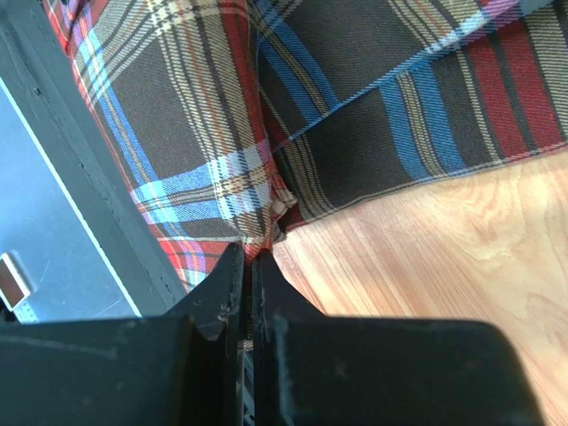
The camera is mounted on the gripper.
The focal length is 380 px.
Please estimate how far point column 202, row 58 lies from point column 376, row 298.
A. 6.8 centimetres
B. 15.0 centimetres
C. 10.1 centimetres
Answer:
B.
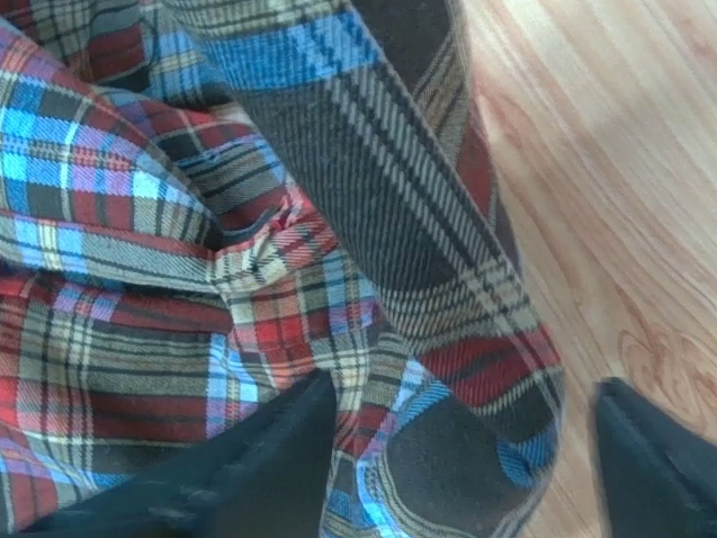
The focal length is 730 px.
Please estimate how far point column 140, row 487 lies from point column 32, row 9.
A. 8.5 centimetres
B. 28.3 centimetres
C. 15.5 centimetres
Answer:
B.
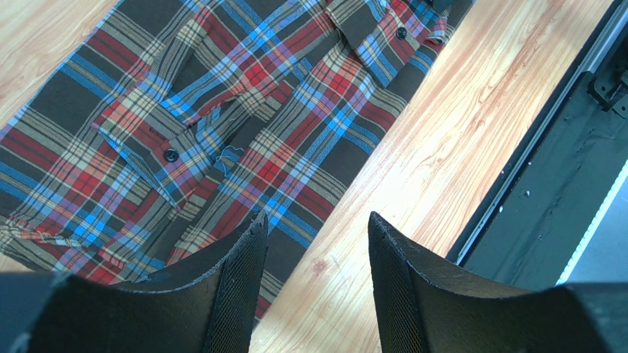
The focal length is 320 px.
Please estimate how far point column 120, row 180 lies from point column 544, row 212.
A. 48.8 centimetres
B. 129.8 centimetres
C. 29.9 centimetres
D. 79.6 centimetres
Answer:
A.
